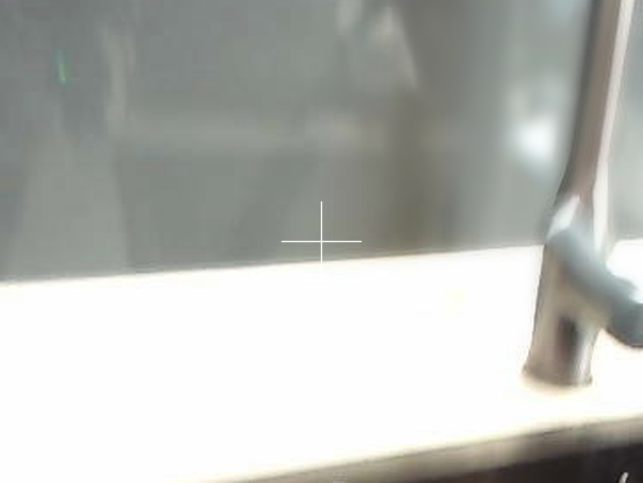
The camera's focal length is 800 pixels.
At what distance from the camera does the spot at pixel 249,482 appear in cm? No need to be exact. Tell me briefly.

About 40 centimeters.

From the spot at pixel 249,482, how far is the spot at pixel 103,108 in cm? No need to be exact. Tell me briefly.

Somewhere around 22 centimeters.

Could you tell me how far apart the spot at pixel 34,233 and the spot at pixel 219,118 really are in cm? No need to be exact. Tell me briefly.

Approximately 12 centimeters.

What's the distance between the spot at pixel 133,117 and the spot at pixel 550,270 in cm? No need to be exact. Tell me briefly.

roughly 25 centimeters

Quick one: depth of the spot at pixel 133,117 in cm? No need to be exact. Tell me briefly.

Roughly 47 centimeters from the viewpoint.

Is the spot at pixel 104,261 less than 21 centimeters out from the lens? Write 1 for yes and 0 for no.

0

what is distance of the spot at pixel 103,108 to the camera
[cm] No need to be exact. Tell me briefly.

Around 46 centimeters.

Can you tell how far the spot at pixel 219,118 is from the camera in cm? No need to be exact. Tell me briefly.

Around 48 centimeters.

